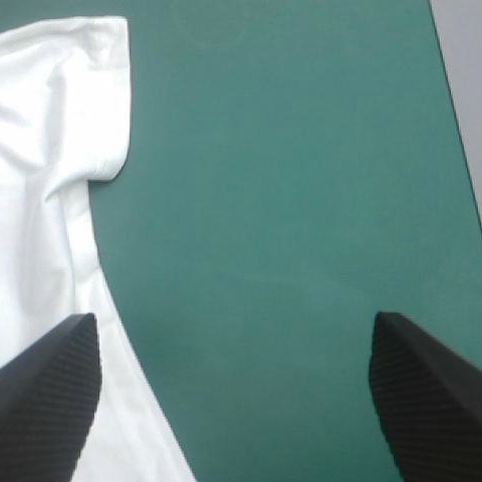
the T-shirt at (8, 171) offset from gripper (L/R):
14.9cm left
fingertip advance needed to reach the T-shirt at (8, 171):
22.2cm
